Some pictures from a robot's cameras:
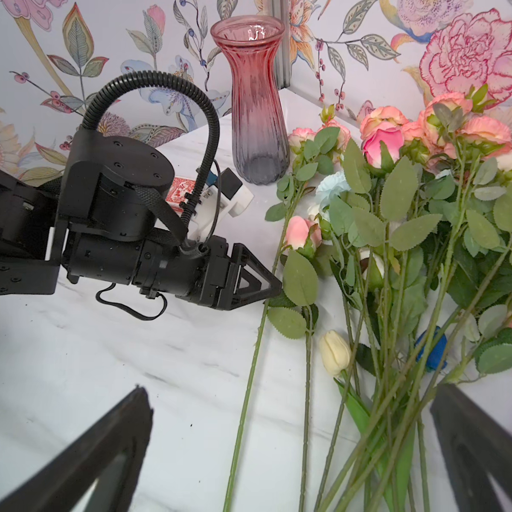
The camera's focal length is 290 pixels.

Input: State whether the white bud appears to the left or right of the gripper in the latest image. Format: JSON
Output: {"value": "right"}
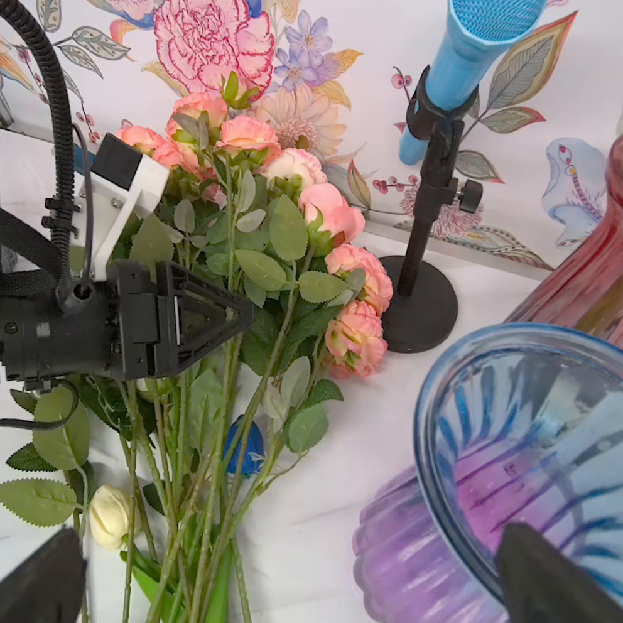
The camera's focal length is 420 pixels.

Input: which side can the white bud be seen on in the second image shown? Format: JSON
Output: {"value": "left"}
